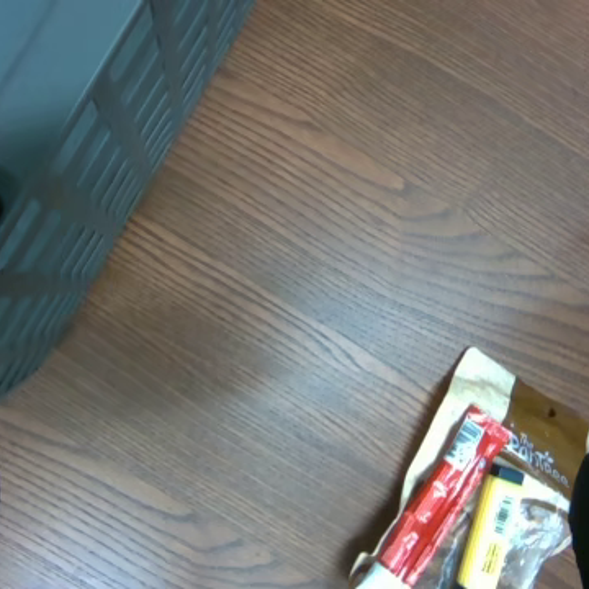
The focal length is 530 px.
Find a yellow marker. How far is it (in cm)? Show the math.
Location: (496, 512)
Edge pixels: (473, 523), (511, 535)
Size in the image = sqrt((511 - 473)^2 + (535 - 523)^2) = 40 px
Physical size: about 2.8 cm
Depth = focal length * physical size / size in the image = 530 * 2.8 / 40 = 37.1 cm
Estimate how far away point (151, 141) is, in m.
0.29
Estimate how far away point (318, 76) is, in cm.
39.4
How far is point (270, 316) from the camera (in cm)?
38.7
